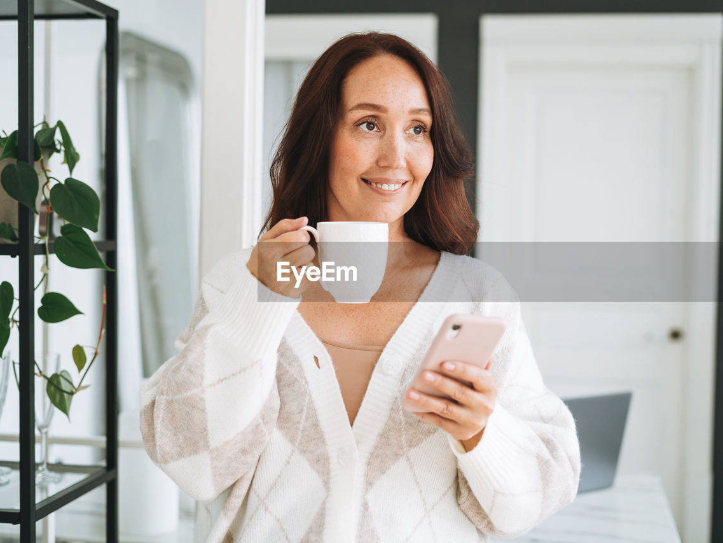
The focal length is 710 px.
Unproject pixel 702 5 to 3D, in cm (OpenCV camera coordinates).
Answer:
(150, -117, 311)

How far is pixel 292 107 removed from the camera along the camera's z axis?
1.18 m

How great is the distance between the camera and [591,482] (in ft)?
4.92

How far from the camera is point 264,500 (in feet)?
3.40

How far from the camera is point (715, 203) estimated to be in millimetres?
3131

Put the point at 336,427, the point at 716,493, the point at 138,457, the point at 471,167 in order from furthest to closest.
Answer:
the point at 716,493 → the point at 138,457 → the point at 471,167 → the point at 336,427

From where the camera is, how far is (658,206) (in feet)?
10.7

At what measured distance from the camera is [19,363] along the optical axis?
1.17 meters

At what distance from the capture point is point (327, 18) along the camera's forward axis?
3.27 m

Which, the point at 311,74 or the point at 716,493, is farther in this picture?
the point at 716,493

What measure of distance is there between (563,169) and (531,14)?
28.0 inches

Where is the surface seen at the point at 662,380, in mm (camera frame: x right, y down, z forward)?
(1392, 503, 3264)

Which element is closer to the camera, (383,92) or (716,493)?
(383,92)

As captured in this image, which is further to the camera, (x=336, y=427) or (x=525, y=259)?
(x=525, y=259)

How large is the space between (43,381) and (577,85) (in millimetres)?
2667

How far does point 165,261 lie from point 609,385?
2283mm

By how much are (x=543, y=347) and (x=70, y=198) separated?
2566 millimetres

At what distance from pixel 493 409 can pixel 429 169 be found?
0.40 m

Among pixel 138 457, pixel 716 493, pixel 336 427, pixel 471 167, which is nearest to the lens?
pixel 336 427

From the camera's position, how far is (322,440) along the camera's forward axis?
1018 millimetres

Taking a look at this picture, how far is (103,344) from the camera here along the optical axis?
71.6 inches

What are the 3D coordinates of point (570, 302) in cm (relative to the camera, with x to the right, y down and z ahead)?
(98, 14, 333)

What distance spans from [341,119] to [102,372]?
1105mm
